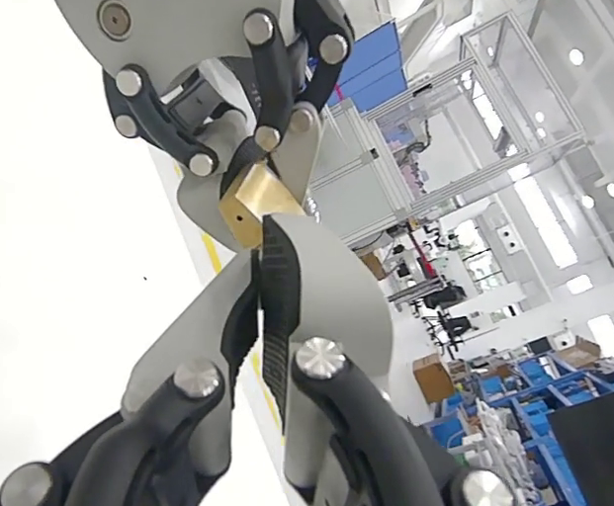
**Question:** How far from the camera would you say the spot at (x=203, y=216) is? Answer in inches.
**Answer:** 6.3 in

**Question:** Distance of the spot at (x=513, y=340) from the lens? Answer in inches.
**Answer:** 244.5 in

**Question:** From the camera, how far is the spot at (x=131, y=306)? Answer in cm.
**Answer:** 37.7 cm

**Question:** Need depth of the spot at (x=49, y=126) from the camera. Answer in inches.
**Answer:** 14.7 in

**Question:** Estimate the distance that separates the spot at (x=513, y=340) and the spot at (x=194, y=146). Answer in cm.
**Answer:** 669.5 cm

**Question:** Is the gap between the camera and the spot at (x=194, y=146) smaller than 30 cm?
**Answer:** yep

